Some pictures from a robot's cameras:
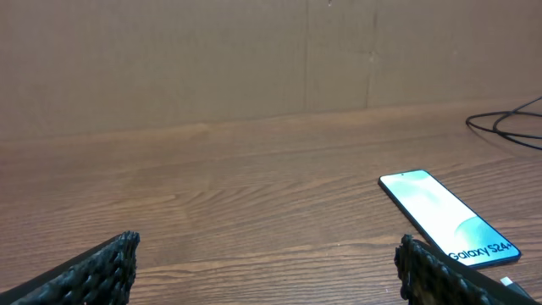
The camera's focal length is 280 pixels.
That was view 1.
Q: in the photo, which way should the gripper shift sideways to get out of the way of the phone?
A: left
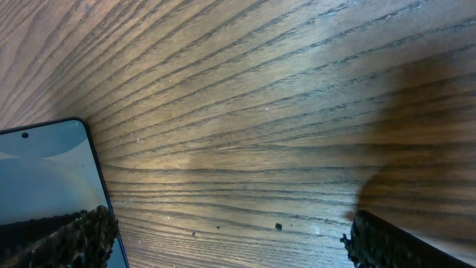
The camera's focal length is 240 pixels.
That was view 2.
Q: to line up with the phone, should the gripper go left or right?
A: left
